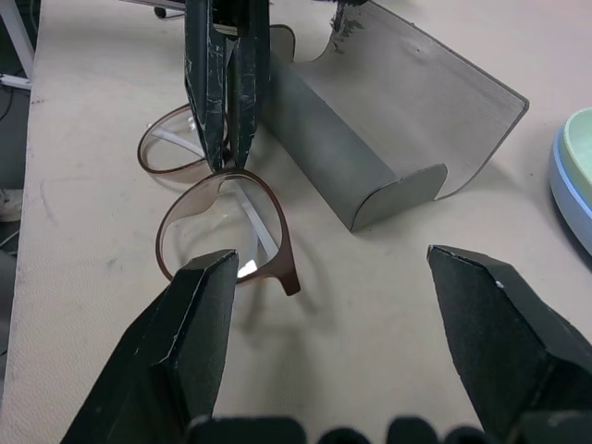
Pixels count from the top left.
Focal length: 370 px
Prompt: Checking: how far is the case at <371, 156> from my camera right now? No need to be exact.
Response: 6 inches

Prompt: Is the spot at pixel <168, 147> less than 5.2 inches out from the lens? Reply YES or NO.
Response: NO

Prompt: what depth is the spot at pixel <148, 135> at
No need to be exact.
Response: 7 inches

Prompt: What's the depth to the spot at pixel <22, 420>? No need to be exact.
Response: 4 inches

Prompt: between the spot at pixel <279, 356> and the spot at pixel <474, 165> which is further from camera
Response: the spot at pixel <474, 165>

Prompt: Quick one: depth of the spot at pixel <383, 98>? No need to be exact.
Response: 9 inches

